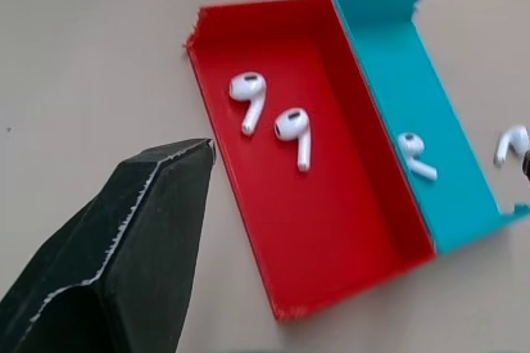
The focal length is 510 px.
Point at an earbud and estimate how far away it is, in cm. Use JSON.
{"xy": [248, 87], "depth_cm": 25.2}
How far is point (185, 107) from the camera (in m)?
0.250
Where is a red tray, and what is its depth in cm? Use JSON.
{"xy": [336, 229], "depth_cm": 25.1}
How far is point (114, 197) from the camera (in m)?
0.069
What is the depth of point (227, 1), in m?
0.284
